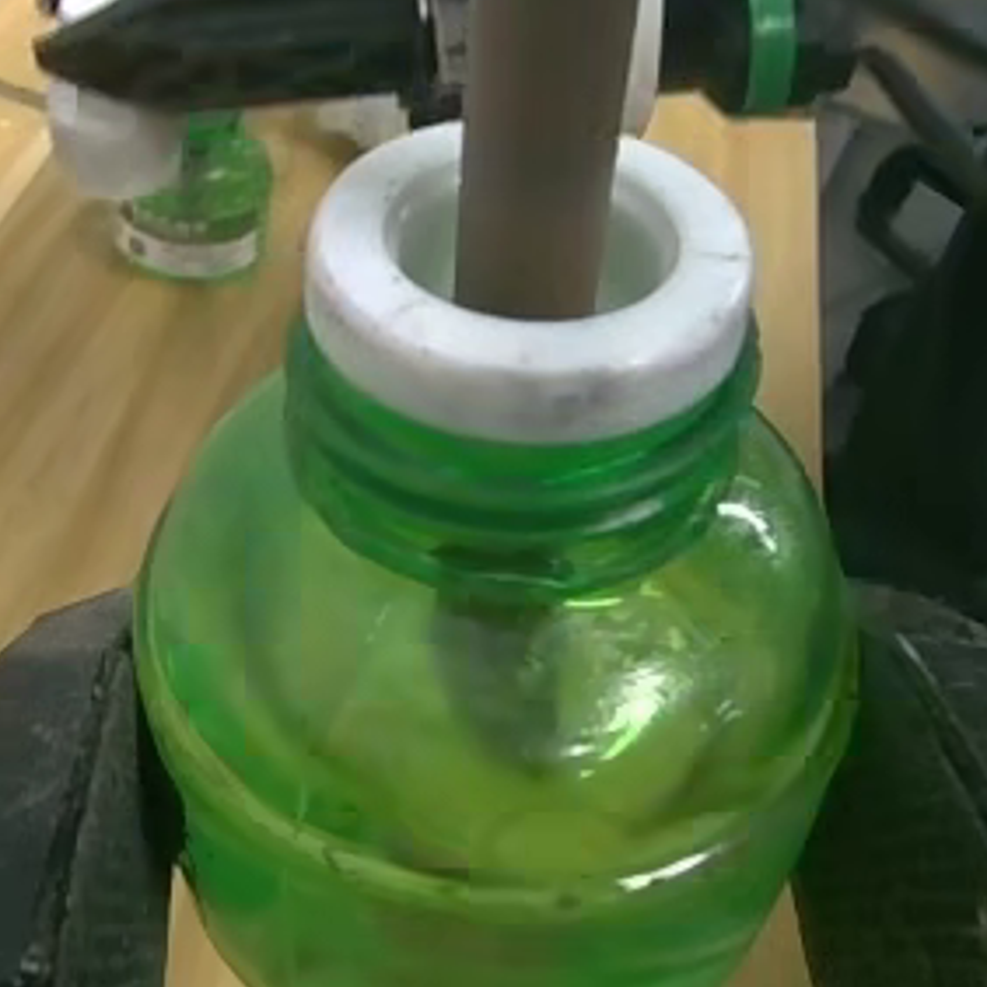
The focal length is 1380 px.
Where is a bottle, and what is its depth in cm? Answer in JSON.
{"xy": [491, 638], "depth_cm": 6.9}
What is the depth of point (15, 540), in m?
0.299
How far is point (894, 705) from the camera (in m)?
0.076
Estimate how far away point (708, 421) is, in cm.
6.6
